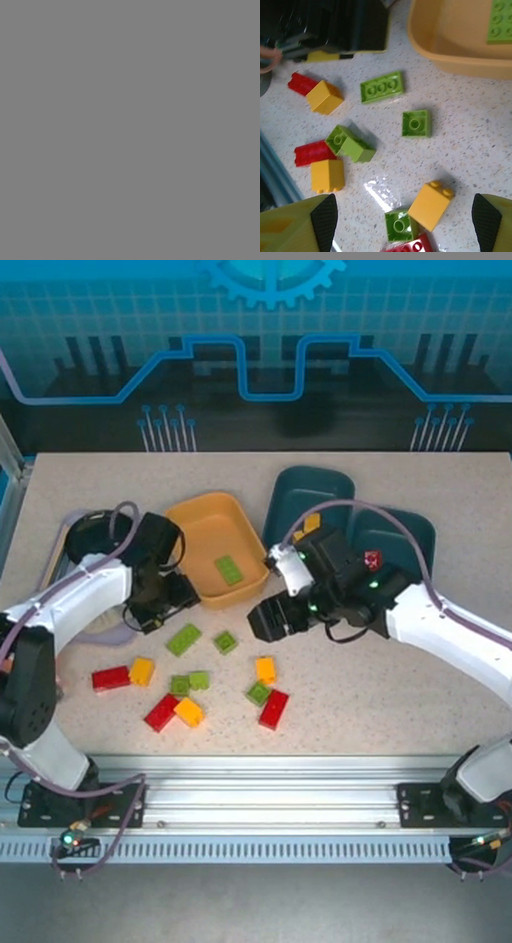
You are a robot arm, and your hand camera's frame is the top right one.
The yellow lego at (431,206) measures 3.2 centimeters across.
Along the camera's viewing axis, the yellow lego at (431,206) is 21.1 centimeters out.
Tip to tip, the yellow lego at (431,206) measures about 4.8 centimeters.
